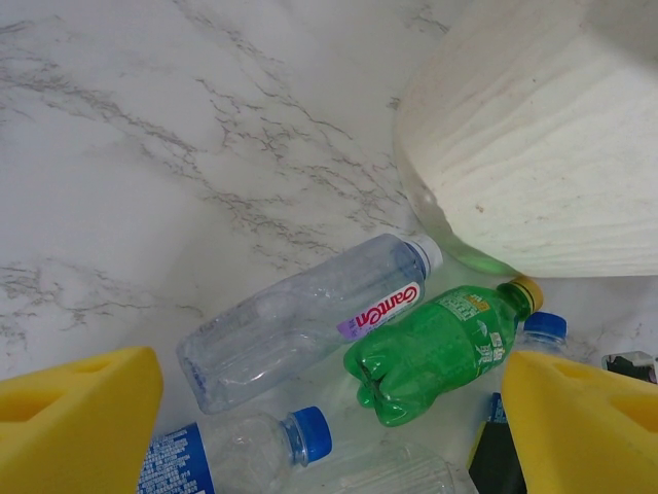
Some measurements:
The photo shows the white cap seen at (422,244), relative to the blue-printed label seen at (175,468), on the right.
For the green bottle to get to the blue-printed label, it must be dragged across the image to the left.
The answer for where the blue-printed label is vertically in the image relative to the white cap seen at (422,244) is down.
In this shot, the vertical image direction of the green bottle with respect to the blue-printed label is up.
